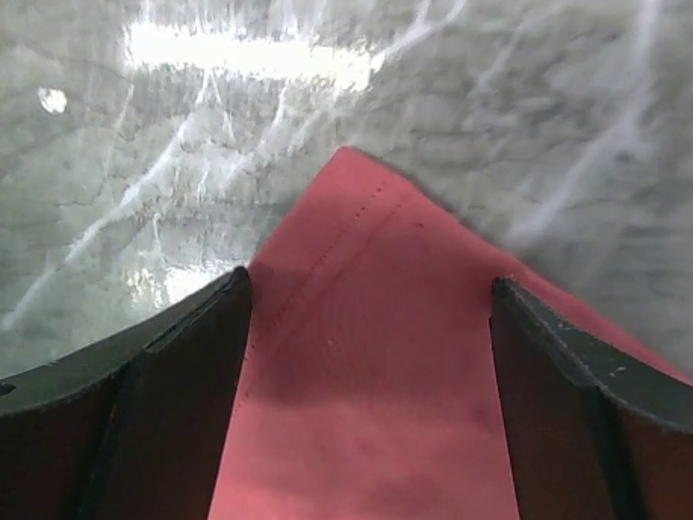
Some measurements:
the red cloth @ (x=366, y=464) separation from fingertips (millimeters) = 53
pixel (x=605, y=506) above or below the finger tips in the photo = below
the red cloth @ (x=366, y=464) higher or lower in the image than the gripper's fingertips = lower
